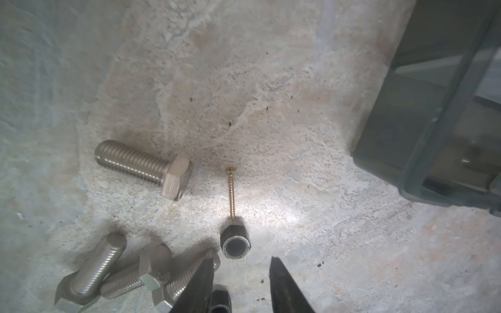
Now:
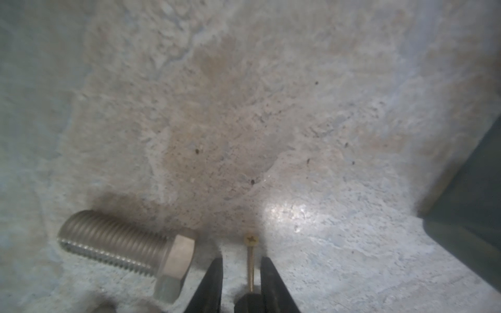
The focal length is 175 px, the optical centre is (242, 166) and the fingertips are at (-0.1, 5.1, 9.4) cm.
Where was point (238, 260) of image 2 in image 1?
[222, 192]
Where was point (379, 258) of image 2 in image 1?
[329, 192]
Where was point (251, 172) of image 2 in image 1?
[228, 116]
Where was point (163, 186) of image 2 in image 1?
[167, 126]
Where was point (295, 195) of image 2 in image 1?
[260, 136]
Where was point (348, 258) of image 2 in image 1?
[306, 191]
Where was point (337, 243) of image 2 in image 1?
[295, 178]
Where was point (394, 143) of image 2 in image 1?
[323, 97]
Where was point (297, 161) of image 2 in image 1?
[259, 108]
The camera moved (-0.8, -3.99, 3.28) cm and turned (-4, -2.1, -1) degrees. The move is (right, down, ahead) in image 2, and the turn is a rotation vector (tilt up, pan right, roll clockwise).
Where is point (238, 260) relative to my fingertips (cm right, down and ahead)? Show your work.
Same point in image 1: (222, 192)
Lens distortion: small
With the camera's turn undone = (222, 192) rotated by (4, 2.1, 1) degrees = (228, 179)
Shift in y = 179 − 260 = -81 px
Pixels from centre = 179 − 166 = 13 px
Depth = (focal length × move down − pixels from centre × move ahead) / shift = (175 × (-3.99) − 13 × 3.28) / (-81) = (-698.25 − 42.64) / (-81) = -740.89 / (-81) = 9.1 cm
Right of the camera ≈ -0.2 cm
Down from the camera ≈ 4.6 cm
Offset = (right, down, depth) − fingertips = (-0.2, 4.6, 9.1) − (-0.1, 5.1, 9.4) = (-0.1, -0.5, -0.3) cm
Would closing now pinch that exact spot? yes
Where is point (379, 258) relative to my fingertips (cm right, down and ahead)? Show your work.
Same point in image 1: (329, 192)
Lens distortion: small
With the camera's turn undone = (329, 192) rotated by (4, 2.1, 1) degrees = (336, 182)
Shift in y = 182 − 258 = -76 px
Pixels from centre = 182 − 166 = 16 px
Depth = (focal length × move down − pixels from centre × move ahead) / shift = (175 × (-3.99) − 16 × 3.28) / (-76) = (-698.25 − 52.48) / (-76) = -750.73 / (-76) = 9.9 cm
Right of the camera ≈ 7.8 cm
Down from the camera ≈ 4.8 cm
Offset = (right, down, depth) − fingertips = (7.8, 4.8, 9.9) − (-0.1, 5.1, 9.4) = (7.9, -0.3, 0.5) cm
Would closing now pinch that exact spot? no
